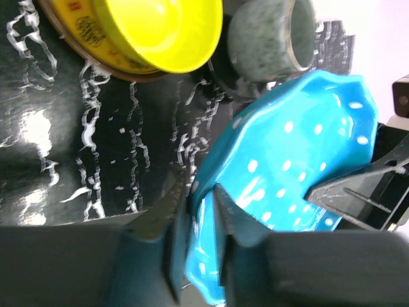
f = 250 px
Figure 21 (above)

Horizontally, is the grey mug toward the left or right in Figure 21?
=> right
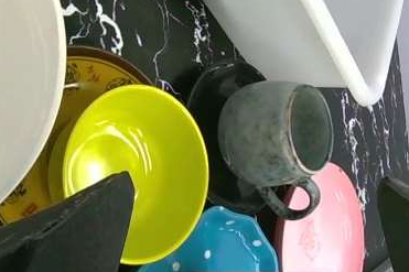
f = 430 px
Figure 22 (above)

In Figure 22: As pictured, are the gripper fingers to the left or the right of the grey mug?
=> left
